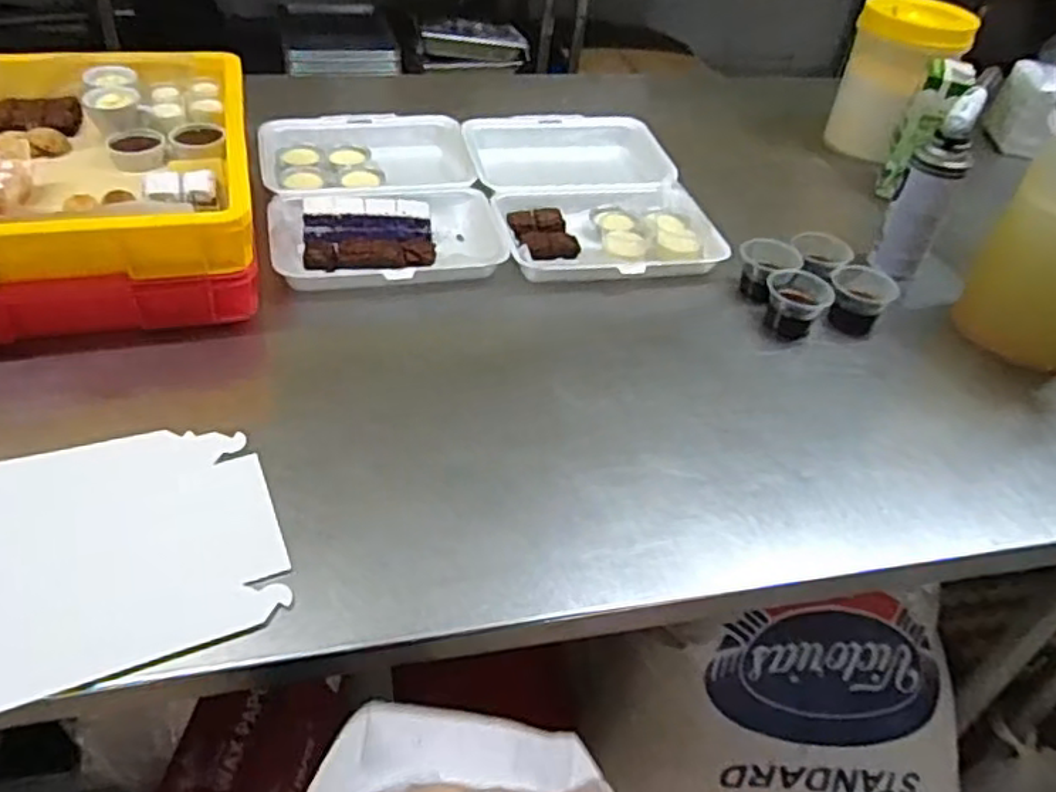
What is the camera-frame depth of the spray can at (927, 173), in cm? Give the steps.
Edge pixels: (979, 83), (883, 274)
Real size parallel to the image plane ~ 26.2 cm
Size in the image = sqrt((979 - 883)**2 + (274 - 83)**2) = 214 px
Focal length ~ 790 px
Distance = focal length * real size / size in the image = 790 * 26.2 / 214 = 96.7 cm
